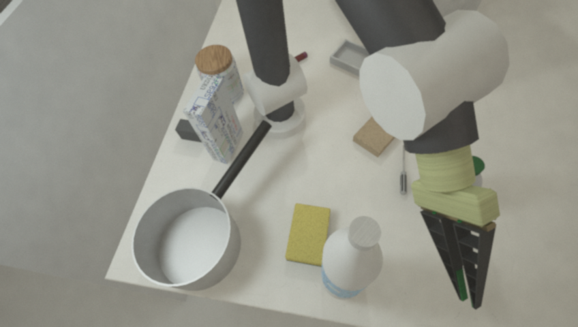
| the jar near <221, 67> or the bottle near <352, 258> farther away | the jar |
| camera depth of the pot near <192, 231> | 0.615 meters |
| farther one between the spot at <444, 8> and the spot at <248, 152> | the spot at <444, 8> |
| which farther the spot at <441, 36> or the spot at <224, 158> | the spot at <224, 158> |
